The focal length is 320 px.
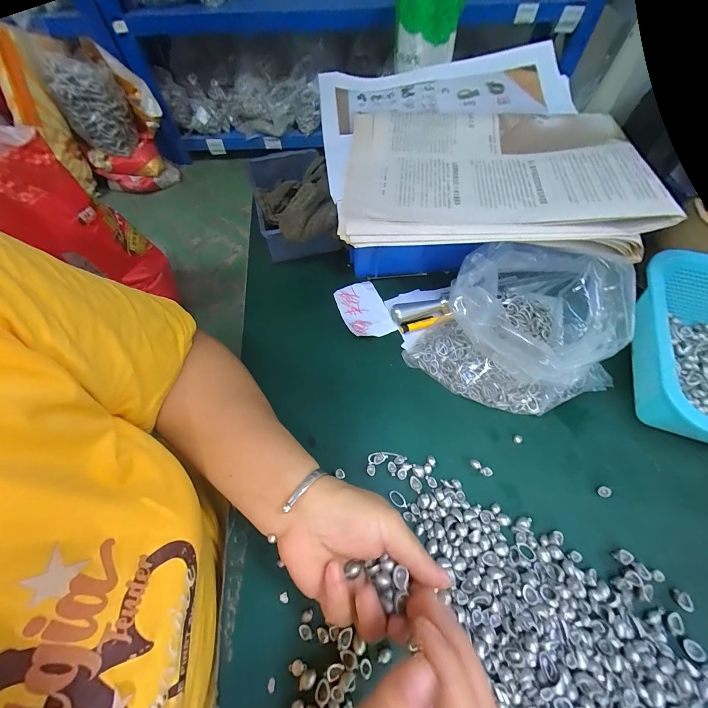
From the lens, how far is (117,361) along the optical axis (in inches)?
7.82

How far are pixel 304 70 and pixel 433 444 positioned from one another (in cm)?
207.2

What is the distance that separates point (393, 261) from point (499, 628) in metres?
0.350

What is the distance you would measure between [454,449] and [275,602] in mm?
194

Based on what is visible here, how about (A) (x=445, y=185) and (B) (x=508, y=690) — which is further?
(A) (x=445, y=185)

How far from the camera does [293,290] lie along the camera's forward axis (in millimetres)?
392

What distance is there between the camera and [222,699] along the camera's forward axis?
8.62 inches

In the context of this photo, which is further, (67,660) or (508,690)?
(508,690)

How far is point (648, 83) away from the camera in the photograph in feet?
1.013

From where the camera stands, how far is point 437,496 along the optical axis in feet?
0.897

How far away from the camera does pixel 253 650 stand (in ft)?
0.761

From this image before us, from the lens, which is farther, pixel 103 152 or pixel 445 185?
pixel 103 152

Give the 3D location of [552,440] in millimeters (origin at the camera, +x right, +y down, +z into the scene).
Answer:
(189, 83, 302)

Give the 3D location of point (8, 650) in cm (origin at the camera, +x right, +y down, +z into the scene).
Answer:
(-14.1, 12.1, 12.9)

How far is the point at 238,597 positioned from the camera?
245mm

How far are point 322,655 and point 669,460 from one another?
345mm

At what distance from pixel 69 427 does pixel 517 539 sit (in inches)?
12.62

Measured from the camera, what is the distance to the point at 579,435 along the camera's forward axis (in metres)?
0.304

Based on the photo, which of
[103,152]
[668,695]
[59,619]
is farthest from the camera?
[103,152]

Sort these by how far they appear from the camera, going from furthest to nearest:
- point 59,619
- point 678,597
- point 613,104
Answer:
point 613,104 → point 678,597 → point 59,619

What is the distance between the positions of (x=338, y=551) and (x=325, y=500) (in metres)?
0.031

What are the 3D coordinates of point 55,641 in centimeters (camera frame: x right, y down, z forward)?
(-13.4, 12.9, 14.2)

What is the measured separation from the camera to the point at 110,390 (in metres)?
0.195
